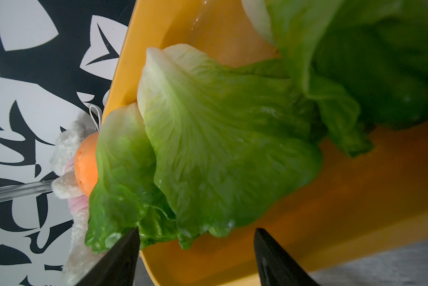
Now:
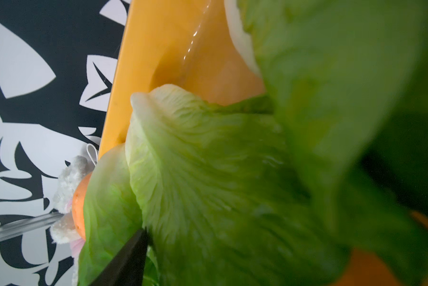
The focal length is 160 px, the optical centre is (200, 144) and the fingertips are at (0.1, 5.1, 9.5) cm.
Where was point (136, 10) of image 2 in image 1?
out of view
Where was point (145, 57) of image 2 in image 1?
[158, 18]
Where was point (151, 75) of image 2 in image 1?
[161, 38]
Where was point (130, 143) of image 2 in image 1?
[144, 96]
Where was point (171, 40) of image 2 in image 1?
[182, 4]
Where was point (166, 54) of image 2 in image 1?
[176, 18]
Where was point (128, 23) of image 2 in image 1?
out of view
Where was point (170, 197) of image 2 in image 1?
[189, 136]
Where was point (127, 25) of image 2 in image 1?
out of view
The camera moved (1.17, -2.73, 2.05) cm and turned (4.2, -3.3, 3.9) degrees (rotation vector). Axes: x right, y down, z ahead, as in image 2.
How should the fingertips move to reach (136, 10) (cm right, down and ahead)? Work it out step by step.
Same point in image 1: out of view, so can't triangulate
Estimated depth ≈ 13.6 cm
Right of the camera ≈ -5.4 cm
Down from the camera ≈ -10.6 cm
From the fingertips = (right, down, depth) − fingertips = (-5.4, -10.6, 13.6) − (0.1, 5.1, 9.5) = (-5.5, -15.7, 4.1) cm
If I closed now, would that point be between the fingertips? no
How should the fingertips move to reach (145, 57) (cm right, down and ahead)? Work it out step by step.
Same point in image 1: (158, 18)
Lens distortion: small
With the camera's turn undone = (158, 18) rotated by (-4.2, 3.3, -3.9) degrees = (162, 40)
Shift in x = 162 − 145 = 17 px
Pixels from centre = 162 − 200 = -38 px
Depth = (focal length × move right − pixels from centre × move ahead) ÷ shift = (160 × 1.17 − (-38) × 2.05) ÷ 17 = (187.2 − (-77.9)) ÷ 17 = 265.1 ÷ 17 = 15.6 cm
Right of the camera ≈ -5.4 cm
Down from the camera ≈ -7.9 cm
From the fingertips = (right, down, depth) − fingertips = (-5.4, -7.9, 15.6) − (0.1, 5.1, 9.5) = (-5.5, -13.0, 6.1) cm
If I closed now, would that point be between the fingertips? no
